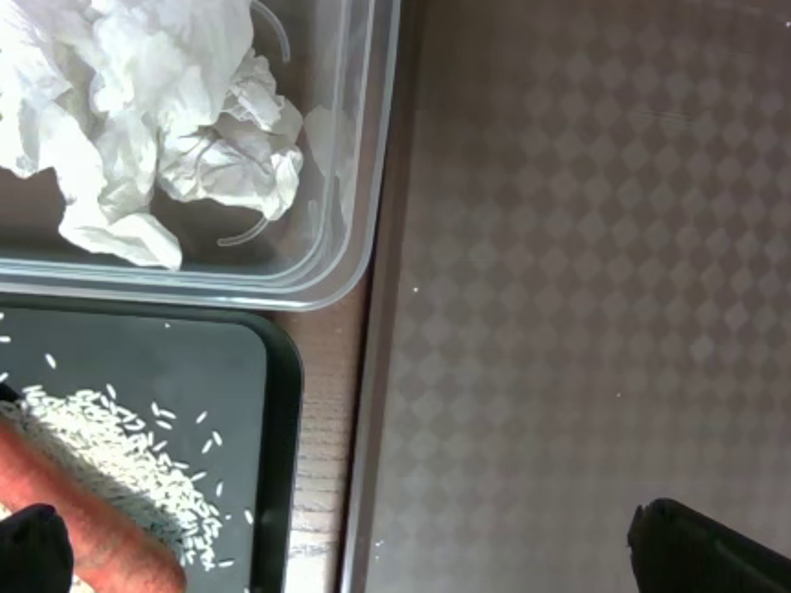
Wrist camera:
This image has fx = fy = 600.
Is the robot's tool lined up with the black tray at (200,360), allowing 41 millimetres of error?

no

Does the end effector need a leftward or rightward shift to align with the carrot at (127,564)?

left

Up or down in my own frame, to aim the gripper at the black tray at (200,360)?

down

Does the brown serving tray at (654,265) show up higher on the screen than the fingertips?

yes

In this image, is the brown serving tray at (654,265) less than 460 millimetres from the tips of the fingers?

yes

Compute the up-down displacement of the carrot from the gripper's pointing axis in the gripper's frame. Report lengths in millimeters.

109 down

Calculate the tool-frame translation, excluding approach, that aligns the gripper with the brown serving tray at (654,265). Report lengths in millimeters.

150 right, 29 down

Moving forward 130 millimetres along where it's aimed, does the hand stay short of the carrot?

no

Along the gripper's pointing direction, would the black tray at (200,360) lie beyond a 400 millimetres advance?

no

